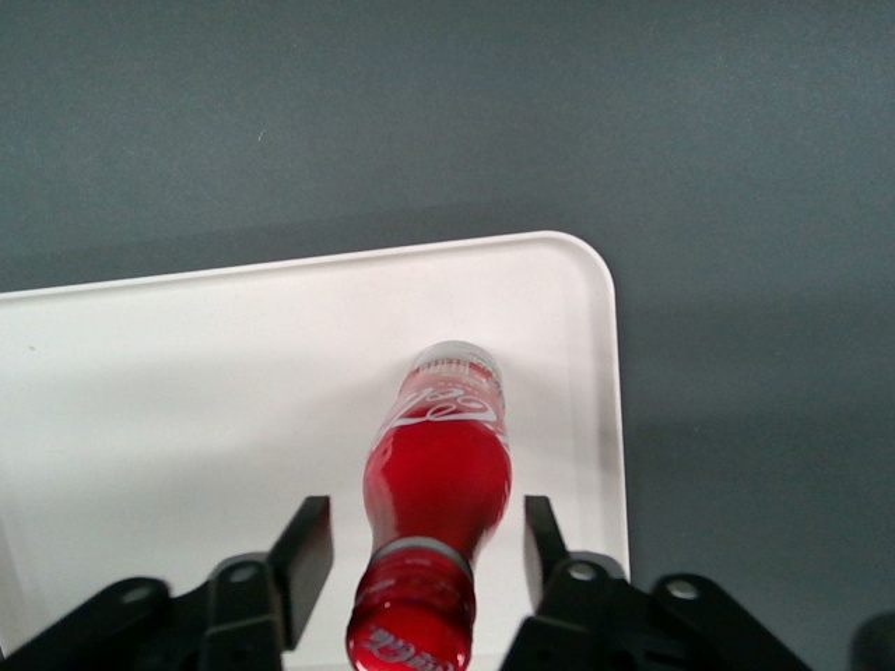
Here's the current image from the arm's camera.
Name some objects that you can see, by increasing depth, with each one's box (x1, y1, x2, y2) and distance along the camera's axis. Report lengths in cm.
1. red plastic bottle: [347, 341, 512, 671], 15.9 cm
2. white tray: [0, 232, 629, 670], 30.6 cm

